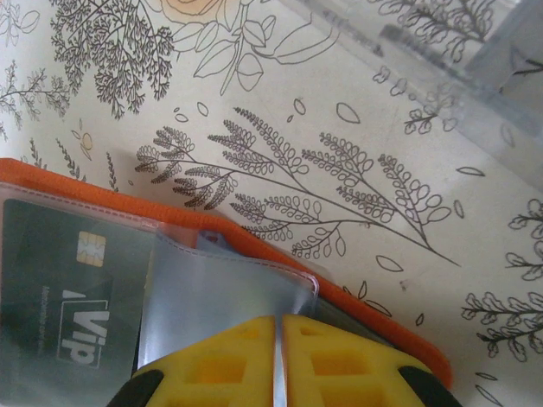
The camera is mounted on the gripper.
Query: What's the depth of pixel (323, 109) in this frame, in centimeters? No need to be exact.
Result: 8 cm
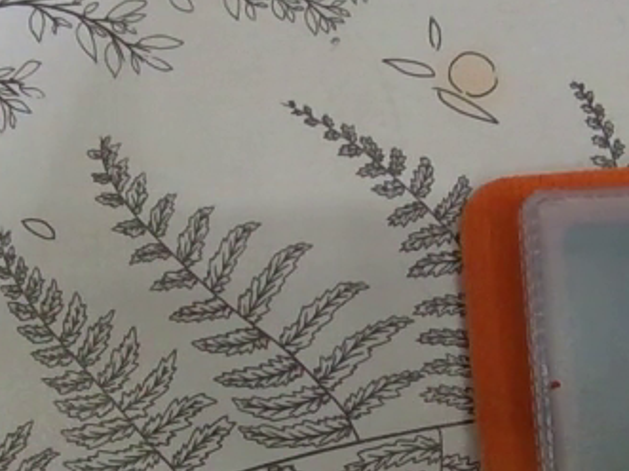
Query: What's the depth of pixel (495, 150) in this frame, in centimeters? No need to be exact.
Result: 11 cm
